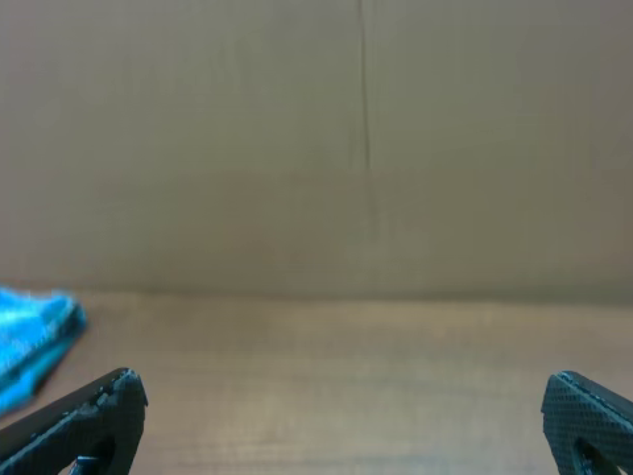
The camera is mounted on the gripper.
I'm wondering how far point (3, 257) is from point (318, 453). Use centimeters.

72.4 centimeters.

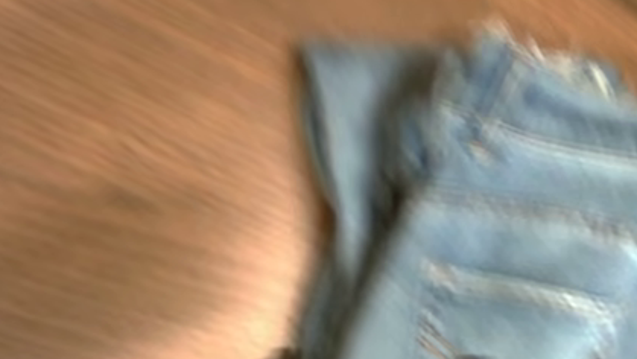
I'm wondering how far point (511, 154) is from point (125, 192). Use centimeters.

21.5 centimeters.

